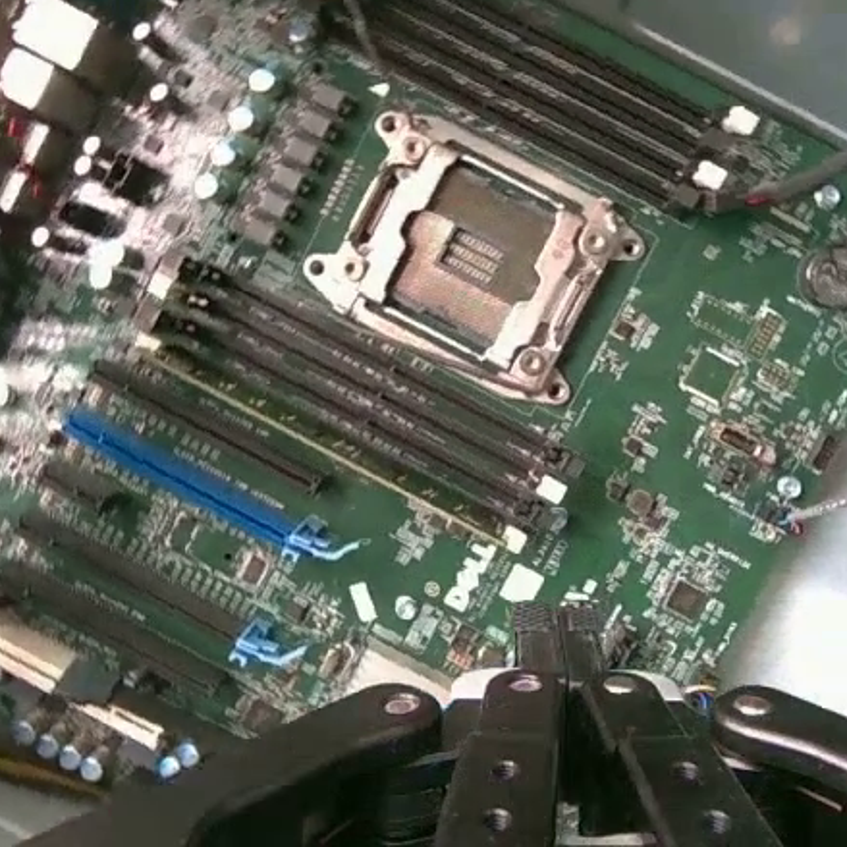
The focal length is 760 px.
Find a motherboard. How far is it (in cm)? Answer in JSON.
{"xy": [404, 344], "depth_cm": 26.6}
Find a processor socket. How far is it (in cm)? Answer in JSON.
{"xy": [471, 259], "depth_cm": 26.4}
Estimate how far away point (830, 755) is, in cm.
9.0
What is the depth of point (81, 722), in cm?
27.5
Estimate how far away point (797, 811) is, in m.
0.09
